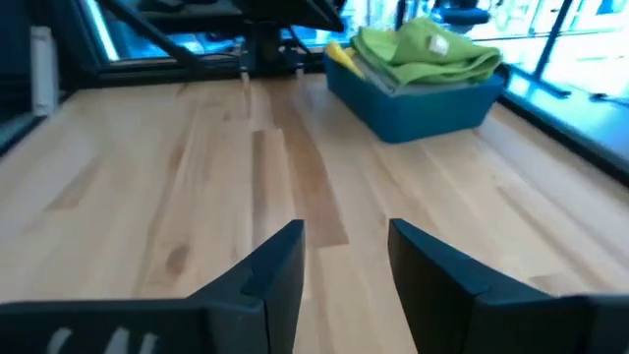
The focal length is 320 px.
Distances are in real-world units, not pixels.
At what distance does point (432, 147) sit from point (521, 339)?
1.290 feet

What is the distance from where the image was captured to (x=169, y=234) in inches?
11.64

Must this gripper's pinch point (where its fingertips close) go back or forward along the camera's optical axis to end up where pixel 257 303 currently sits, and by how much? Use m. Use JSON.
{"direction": "back", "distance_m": 0.054}

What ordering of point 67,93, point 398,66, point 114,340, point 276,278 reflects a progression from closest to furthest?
point 114,340, point 276,278, point 398,66, point 67,93

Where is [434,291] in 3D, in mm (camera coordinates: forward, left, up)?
(73, -27, -26)

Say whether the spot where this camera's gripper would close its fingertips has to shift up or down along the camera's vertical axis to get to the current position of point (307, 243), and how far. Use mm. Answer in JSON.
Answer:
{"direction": "down", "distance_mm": 40}

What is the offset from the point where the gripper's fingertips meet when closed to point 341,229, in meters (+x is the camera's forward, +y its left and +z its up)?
(0.192, -0.010, -0.030)

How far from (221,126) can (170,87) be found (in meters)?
0.202

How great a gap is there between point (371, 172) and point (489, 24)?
381.5 centimetres

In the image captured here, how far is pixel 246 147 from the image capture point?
41.6cm

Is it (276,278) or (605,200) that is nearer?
(276,278)

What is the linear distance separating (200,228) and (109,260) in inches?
3.08

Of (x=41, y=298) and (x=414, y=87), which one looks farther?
(x=414, y=87)

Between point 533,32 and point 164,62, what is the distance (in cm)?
409.2

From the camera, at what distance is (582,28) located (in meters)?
3.509

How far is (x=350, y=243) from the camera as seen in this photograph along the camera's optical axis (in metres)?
0.288

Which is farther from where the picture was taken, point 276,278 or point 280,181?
point 280,181

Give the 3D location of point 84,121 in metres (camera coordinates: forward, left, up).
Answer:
(0.475, 0.355, 0.086)

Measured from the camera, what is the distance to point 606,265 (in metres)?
0.267

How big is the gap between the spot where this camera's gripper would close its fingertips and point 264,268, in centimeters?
4.6

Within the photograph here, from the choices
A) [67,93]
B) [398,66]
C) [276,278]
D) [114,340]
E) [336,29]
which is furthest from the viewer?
[67,93]

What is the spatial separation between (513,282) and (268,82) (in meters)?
0.585

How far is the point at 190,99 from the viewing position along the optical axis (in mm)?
538

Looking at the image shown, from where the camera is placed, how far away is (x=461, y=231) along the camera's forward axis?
298 mm

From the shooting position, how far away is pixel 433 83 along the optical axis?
408 mm

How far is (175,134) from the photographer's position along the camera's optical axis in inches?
17.61

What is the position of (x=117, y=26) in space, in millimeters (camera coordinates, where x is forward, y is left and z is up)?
(604, 387, 292)
